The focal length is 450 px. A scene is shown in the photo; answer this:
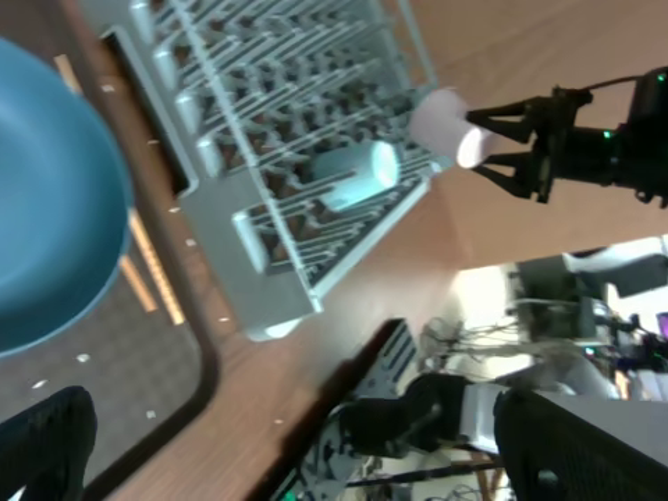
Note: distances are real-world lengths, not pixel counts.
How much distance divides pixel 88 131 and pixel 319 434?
368mm

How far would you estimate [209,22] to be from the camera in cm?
49.2

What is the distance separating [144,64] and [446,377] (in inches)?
16.29

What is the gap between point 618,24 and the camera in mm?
721

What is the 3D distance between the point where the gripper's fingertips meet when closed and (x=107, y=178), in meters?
0.289

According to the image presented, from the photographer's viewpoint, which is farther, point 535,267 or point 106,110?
point 535,267

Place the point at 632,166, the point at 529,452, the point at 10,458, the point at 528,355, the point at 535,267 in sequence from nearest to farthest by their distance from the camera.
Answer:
the point at 10,458
the point at 529,452
the point at 632,166
the point at 528,355
the point at 535,267

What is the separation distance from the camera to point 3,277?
0.287m

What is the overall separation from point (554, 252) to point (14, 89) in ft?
2.982

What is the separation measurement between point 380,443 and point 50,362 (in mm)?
332

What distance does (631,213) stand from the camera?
2.716 ft

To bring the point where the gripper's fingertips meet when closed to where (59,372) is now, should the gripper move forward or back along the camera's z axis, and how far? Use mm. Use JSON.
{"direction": "forward", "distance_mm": 209}

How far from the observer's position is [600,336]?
8.954 feet

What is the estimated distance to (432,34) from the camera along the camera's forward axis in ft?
2.778

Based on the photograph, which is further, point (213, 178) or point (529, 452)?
point (213, 178)

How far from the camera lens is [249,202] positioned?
380mm

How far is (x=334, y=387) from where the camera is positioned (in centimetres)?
55.1

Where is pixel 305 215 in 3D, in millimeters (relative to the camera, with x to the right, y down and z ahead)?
(-35, -42, 538)

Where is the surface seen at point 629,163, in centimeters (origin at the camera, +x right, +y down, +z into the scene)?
(29.0, -8.6, 46.6)

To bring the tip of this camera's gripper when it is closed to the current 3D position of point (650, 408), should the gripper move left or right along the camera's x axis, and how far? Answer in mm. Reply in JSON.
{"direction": "right", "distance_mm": 253}

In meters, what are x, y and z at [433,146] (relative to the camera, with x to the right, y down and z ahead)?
(0.120, -0.127, 0.565)

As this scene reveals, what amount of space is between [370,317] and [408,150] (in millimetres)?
295

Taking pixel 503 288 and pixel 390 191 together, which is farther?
pixel 503 288

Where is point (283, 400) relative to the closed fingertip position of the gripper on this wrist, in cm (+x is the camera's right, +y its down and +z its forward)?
(-4.6, 12.5, 38.3)

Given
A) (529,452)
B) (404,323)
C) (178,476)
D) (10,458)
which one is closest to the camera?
(10,458)

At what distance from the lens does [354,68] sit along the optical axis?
2.223ft

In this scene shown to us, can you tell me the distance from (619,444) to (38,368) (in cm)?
33.6
